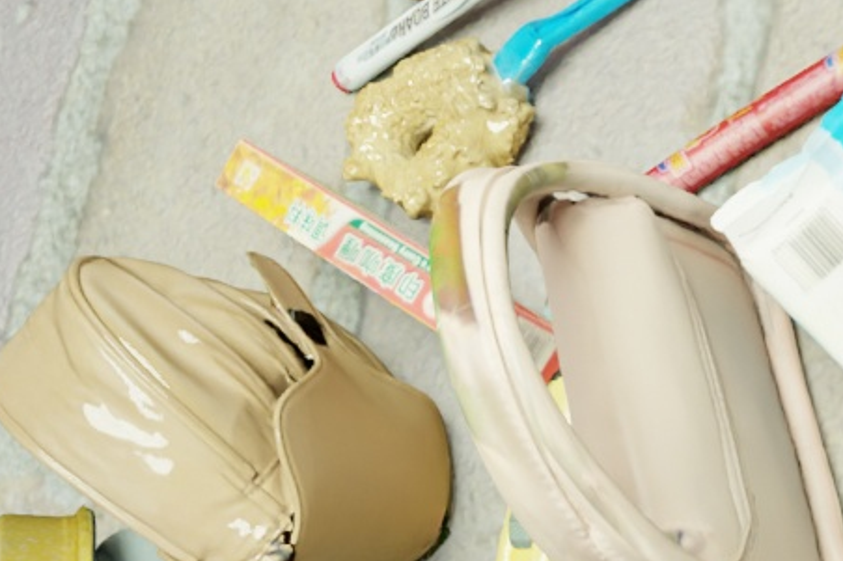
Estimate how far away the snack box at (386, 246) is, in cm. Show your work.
Edges: (223, 166), (558, 368)
Actual size ≈ 16.8 cm
Size in the image = sqrt((558 - 223)^2 + (368 - 166)^2) = 391 px
Focal length ≈ 1710 px
Distance = focal length * actual size / size in the image = 1710 * 16.8 / 391 = 73.5 cm
